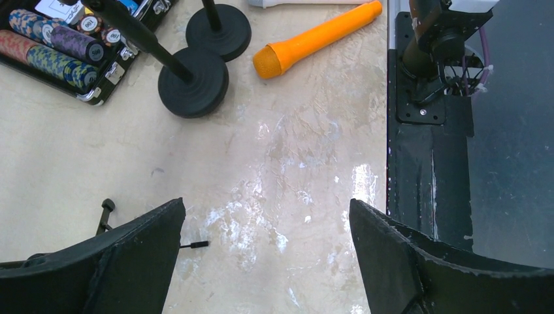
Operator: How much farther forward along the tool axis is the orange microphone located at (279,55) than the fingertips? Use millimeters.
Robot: The forward offset of the orange microphone located at (279,55) from the gripper's fingertips along the approach axis is 307 mm.
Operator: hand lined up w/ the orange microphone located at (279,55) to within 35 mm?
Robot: no
